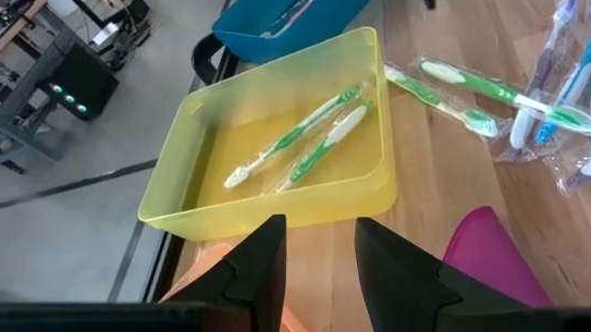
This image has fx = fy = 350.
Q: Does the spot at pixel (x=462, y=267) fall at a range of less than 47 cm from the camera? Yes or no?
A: Yes.
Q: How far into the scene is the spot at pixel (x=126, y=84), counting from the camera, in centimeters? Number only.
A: 323.9
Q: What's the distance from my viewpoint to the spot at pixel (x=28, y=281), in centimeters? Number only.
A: 209.4
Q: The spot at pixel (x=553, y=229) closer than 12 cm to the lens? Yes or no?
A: No.
